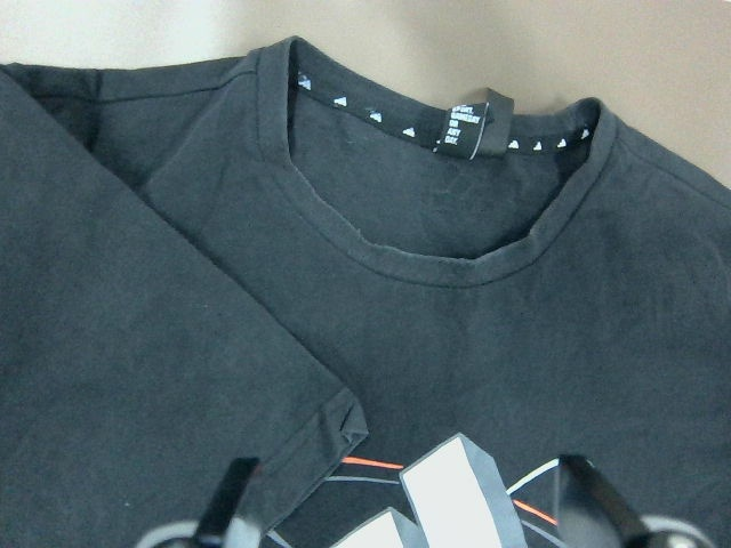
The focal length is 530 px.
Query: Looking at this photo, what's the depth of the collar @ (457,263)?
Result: 29.5cm
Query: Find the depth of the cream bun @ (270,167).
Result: Not in the image
